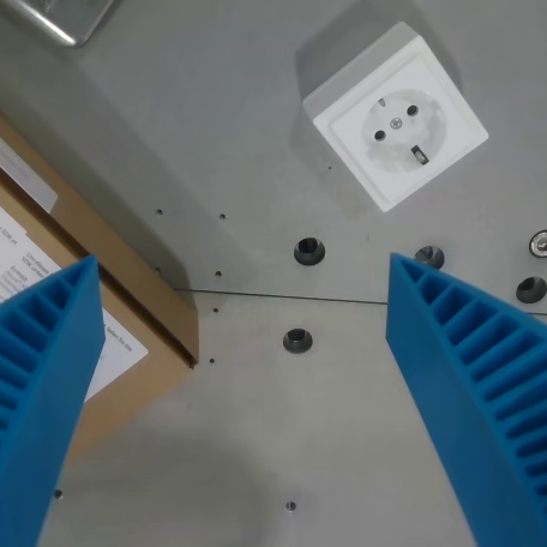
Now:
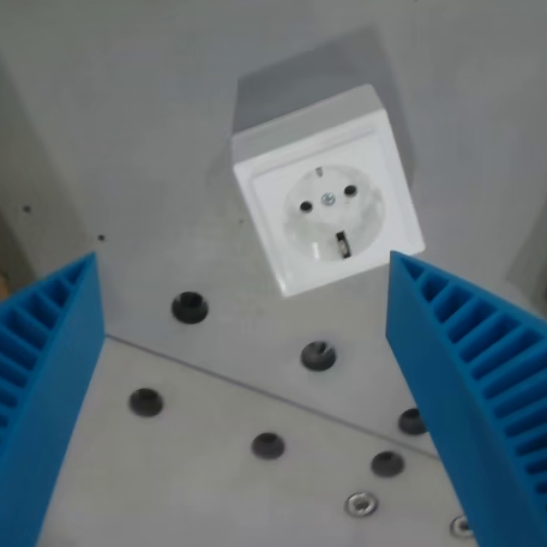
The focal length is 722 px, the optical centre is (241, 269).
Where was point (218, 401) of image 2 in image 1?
[355, 322]
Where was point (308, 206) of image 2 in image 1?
[382, 135]
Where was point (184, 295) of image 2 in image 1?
[301, 243]
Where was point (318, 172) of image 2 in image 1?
[381, 103]
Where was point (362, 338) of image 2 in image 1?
[461, 233]
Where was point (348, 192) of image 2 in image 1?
[410, 112]
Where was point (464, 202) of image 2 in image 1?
[513, 89]
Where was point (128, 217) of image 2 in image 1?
[239, 193]
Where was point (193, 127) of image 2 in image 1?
[269, 103]
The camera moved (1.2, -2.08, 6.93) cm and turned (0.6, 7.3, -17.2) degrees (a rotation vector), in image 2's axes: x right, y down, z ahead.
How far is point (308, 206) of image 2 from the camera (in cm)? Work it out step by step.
Match in image 1: (382, 135)
Lens distortion: small
Without the rotation = (382, 135) rotated by (-0.6, -7.3, 17.2) degrees = (321, 178)
Shift in y = 178 − 206 = -28 px
Pixels from centre = 178 − 269 = -91 px
Depth = (focal length × move down − pixels from centre × move ahead) / shift = (722 × (-2.08) − (-91) × 6.93) / (-28) = (-1501.76 − (-630.63)) / (-28) = -871.13 / (-28) = 31.1 cm
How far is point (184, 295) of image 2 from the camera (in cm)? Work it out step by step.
Match in image 1: (301, 243)
Lens distortion: small
Without the rotation = (301, 243) rotated by (-0.6, -7.3, 17.2) degrees = (214, 256)
Shift in y = 256 − 295 = -39 px
Pixels from centre = 256 − 269 = -13 px
Depth = (focal length × move down − pixels from centre × move ahead) / shift = (722 × (-2.08) − (-13) × 6.93) / (-39) = (-1501.76 − (-90.09)) / (-39) = -1411.67 / (-39) = 36.2 cm
